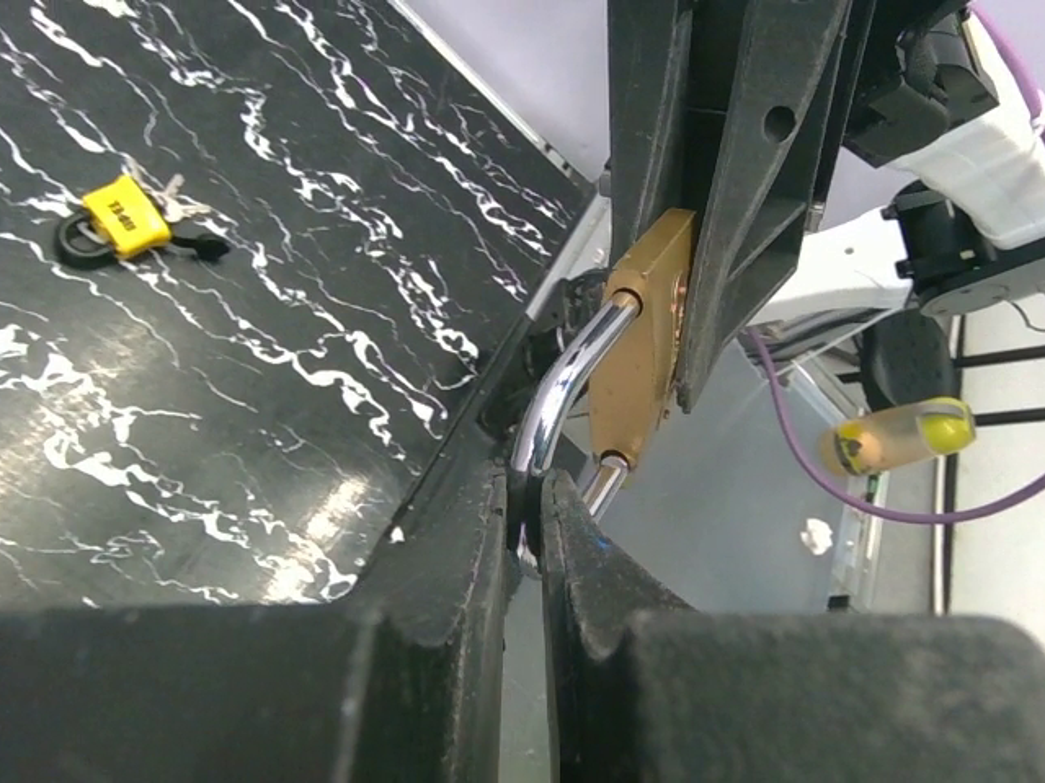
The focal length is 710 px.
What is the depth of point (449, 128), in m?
0.707
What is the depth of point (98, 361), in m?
0.460
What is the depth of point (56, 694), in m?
0.031
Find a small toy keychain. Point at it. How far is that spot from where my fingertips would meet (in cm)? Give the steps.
Where the fingertips would meet: pixel (523, 482), depth ≈ 14.9 cm
Small toy keychain: pixel (126, 219), depth ≈ 47.2 cm
Ahead = object depth - fingertip depth = 47.2 - 14.9 = 32.3 cm
Right of the fingertips ≈ -27.3 cm
Down from the fingertips ≈ -13.8 cm
Total distance = √(ahead² + right² + down²) = √(32.3² + (-27.3)² + (-13.8)²) = 44.5 cm
